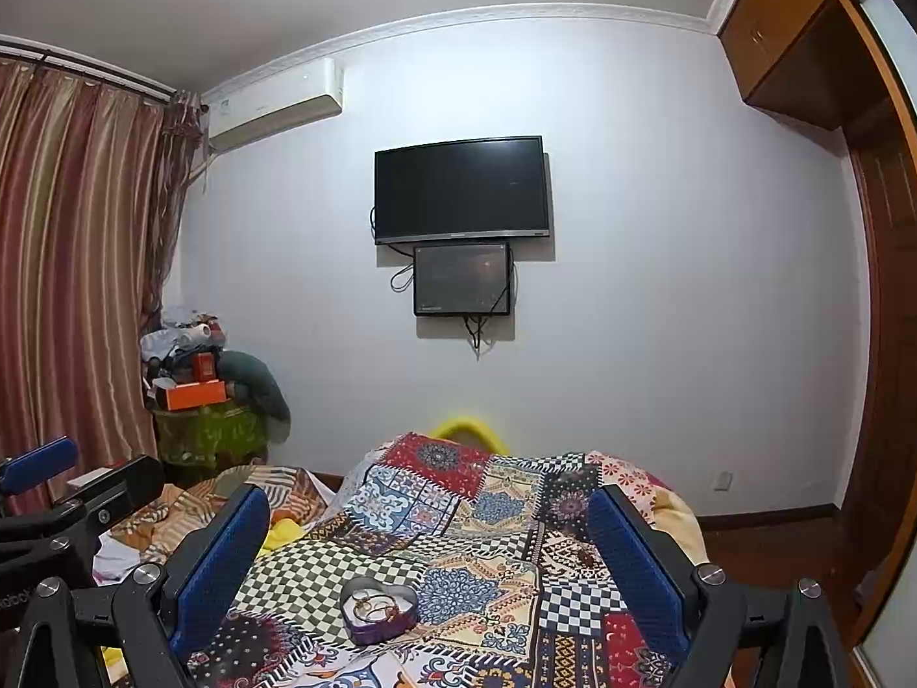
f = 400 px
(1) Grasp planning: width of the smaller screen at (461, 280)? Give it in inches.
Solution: Approximately 16.1 inches.
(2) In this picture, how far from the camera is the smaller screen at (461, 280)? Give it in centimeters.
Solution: Roughly 154.8 centimeters from the viewpoint.
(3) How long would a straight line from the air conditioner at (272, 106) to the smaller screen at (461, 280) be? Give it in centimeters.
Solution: Straight line: 137.7 centimeters.
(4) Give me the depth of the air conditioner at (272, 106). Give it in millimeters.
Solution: Somewhere near 1605 millimeters.
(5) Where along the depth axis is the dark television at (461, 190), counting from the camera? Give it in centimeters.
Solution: Maybe 149.2 centimeters.
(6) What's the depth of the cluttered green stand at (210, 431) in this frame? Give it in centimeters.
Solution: It's about 157.9 centimeters away.
